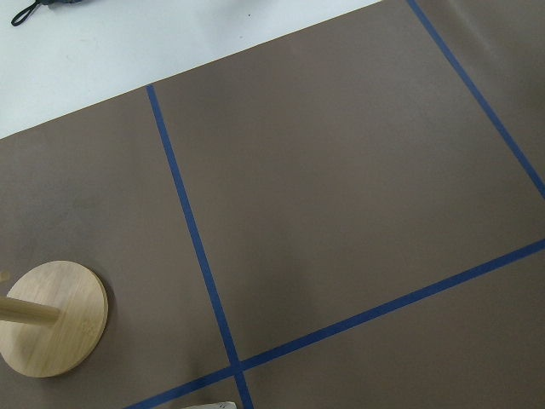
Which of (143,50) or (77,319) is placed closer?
(77,319)

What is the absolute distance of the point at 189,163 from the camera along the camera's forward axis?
1.678ft

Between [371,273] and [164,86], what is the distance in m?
0.378

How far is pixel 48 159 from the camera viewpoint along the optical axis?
0.534m

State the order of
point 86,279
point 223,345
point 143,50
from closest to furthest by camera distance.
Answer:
point 223,345 → point 86,279 → point 143,50

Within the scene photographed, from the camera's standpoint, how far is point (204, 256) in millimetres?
465

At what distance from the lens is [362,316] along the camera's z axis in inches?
16.76

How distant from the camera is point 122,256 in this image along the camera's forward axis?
47.5 cm

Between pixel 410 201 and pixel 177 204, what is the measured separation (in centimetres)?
28.2

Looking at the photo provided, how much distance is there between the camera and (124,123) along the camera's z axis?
542mm

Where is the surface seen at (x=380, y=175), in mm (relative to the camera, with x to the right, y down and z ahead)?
(130, -37, 481)

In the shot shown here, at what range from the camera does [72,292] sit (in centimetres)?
45.2

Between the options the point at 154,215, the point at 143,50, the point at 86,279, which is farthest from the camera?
the point at 143,50

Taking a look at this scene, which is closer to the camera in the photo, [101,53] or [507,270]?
[507,270]

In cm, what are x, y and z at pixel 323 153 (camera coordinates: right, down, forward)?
(6.3, -6.7, 49.9)

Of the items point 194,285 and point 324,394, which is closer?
point 324,394

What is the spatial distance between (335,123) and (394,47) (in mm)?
146

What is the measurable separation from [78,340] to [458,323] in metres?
0.408

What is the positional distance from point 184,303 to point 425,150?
341 mm

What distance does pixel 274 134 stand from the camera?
0.515 meters

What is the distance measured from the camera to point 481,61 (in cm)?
52.4

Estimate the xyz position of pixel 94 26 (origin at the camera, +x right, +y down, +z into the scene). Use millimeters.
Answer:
(-330, -333, 732)

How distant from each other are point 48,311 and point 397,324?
0.375 metres
